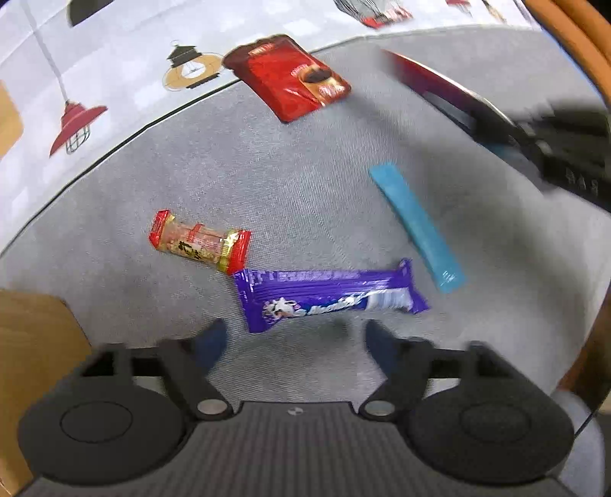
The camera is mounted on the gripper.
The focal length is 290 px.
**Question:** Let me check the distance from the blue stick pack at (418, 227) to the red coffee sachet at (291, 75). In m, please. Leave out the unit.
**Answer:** 0.171

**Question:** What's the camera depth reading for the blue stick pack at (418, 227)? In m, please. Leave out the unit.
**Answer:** 0.190

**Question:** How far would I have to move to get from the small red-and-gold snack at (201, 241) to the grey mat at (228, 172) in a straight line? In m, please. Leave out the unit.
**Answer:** 0.056

